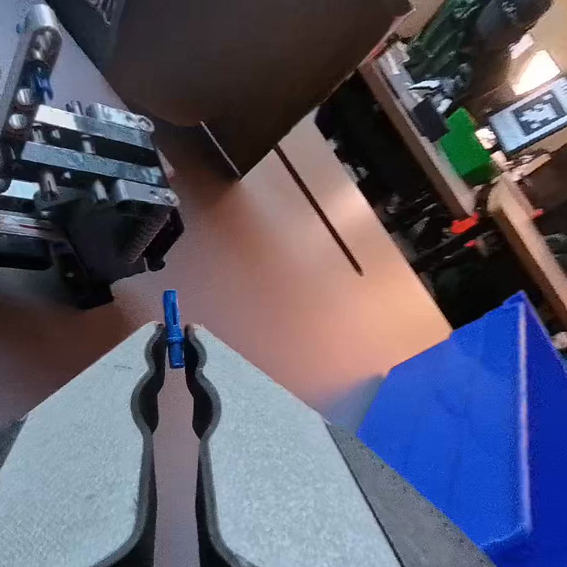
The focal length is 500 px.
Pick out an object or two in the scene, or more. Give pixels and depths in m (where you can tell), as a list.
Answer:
- small blue pin (171, 325): 0.134 m
- blue bin (536, 522)

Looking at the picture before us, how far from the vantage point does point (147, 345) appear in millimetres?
115

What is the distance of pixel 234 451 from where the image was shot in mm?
85

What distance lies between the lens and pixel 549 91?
2.462m

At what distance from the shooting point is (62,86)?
26.7cm

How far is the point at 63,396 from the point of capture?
92 mm
